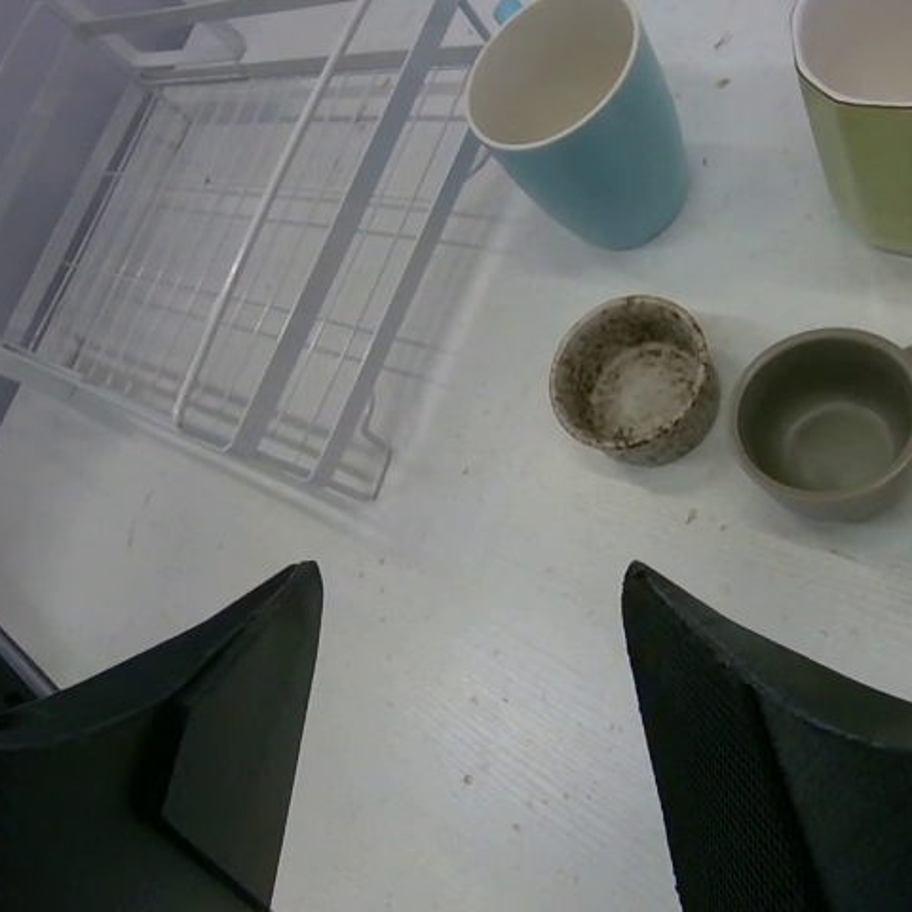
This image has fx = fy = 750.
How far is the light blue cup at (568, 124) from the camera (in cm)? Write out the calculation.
Actual size ≈ 9.4 cm
Endpoints: (470, 124), (679, 124)
Apparent size = 679 - 470 = 209 px
Depth = focal length × actual size / apparent size = 750 × 9.4 / 209 = 33.7 cm
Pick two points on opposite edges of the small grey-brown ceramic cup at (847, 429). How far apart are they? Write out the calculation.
Actual size ≈ 6.8 cm
Endpoints: (842, 520), (854, 330)
Apparent size = √((854 - 842)² + (520 - 330)²) = 190 px
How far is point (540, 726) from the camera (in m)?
0.338
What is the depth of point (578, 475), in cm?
36.6
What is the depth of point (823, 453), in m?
0.304
